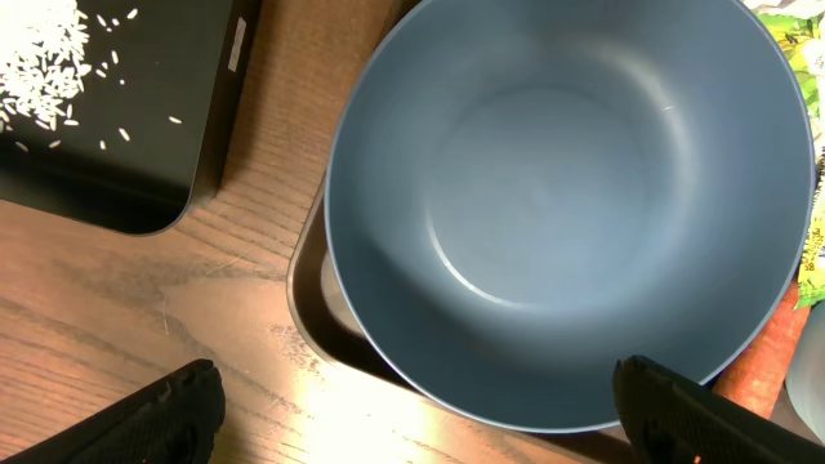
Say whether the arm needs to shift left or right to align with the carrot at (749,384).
From what I can see, right.
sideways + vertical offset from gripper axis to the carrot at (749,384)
Move the gripper 17.4 centimeters right and 9.3 centimeters down.
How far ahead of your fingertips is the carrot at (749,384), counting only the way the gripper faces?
Still 8.9 centimeters.
